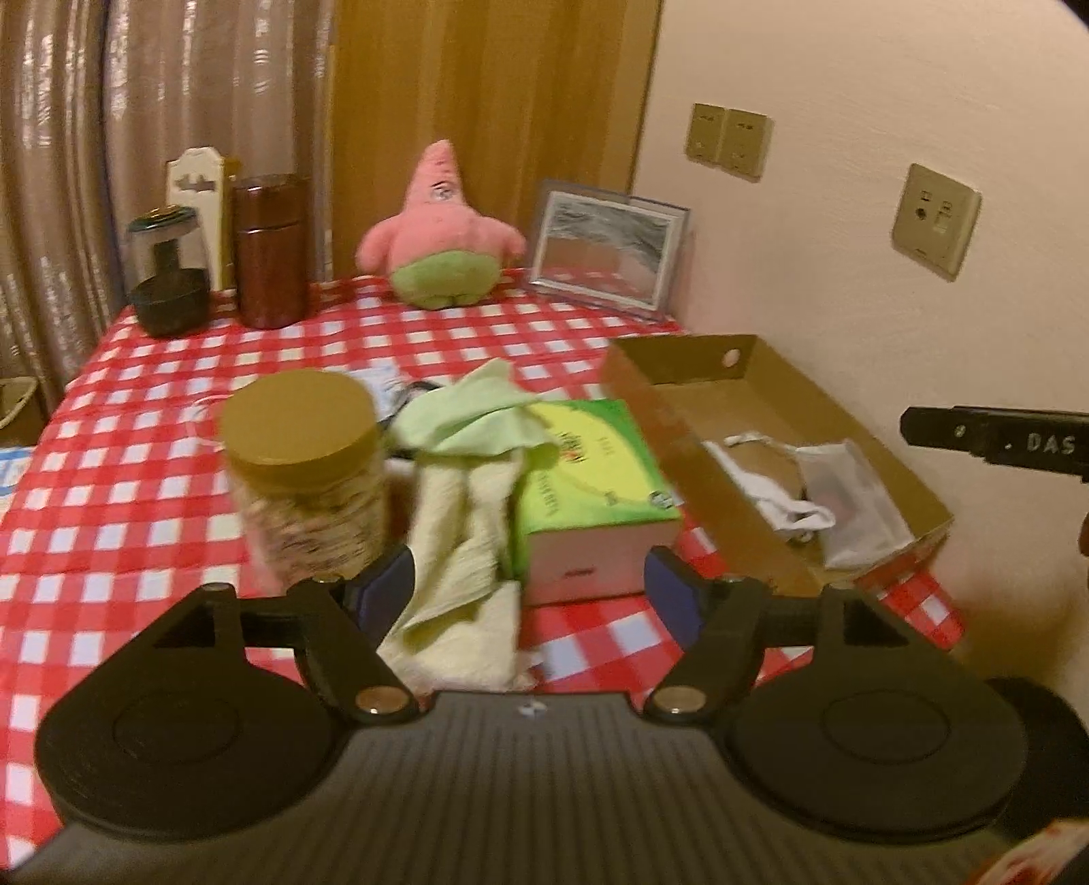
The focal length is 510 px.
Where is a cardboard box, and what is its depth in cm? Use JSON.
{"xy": [595, 505], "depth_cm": 28.9}
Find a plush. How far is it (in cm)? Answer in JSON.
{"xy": [440, 253], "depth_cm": 61.9}
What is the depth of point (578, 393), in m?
0.540
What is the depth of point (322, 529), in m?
0.250
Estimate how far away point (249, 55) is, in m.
0.997
